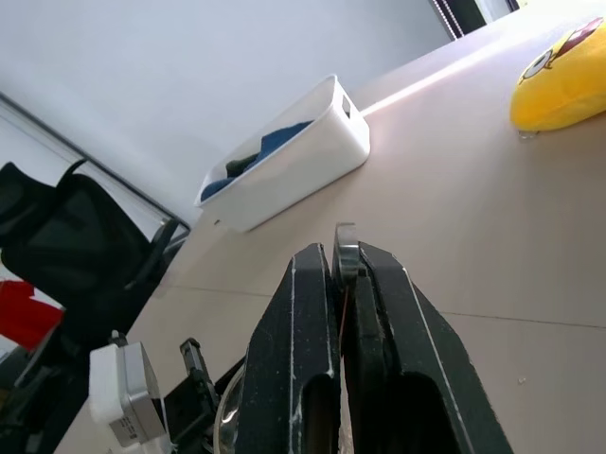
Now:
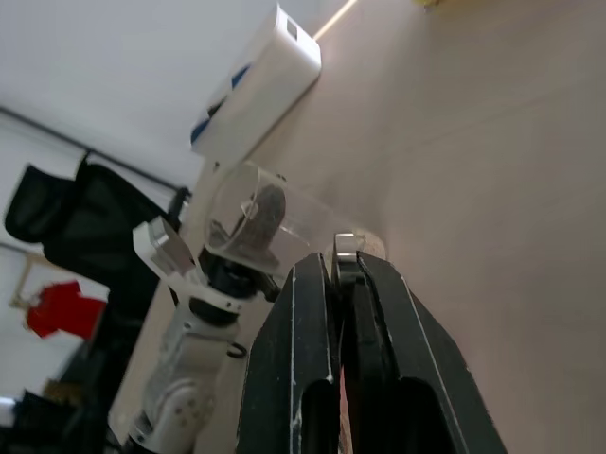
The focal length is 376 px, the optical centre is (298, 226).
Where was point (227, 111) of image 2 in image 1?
[253, 176]
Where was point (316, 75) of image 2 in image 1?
[365, 158]
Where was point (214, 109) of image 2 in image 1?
[236, 168]
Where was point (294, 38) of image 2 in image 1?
[347, 115]
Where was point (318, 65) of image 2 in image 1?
[367, 148]
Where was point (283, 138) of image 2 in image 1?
[311, 221]
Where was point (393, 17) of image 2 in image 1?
[475, 127]
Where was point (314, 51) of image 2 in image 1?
[364, 131]
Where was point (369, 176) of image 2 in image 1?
hidden
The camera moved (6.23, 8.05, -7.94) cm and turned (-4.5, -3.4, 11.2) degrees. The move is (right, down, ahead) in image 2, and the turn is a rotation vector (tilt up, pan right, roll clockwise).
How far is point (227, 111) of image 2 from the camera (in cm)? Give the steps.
Match in image 1: (253, 176)
Lens distortion: small
With the camera's turn undone = (253, 176) rotated by (4.5, 3.4, -11.2) degrees = (263, 154)
Disparity in y = 154 − 111 = 43 px
Pixels from centre = 154 − 226 = -72 px
Depth = (focal length × move down − pixels from centre × move ahead) / disparity = (376 × 8.05 − (-72) × (-7.94)) / 43 = (3026.8 − 571.68) / 43 = 2455.12 / 43 = 57.1 cm
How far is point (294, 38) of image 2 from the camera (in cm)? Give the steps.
Match in image 1: (347, 115)
Lens distortion: small
With the camera's turn undone = (347, 115) rotated by (4.5, 3.4, -11.2) degrees = (345, 71)
Disparity in x = 345 − 294 = 51 px
Pixels from centre = 345 − 298 = 47 px
Depth = (focal length × move right − pixels from centre × move ahead) / disparity = (376 × 6.23 − 47 × (-7.94)) / 51 = (2342.48 − (-373.18)) / 51 = 2715.66 / 51 = 53.2 cm
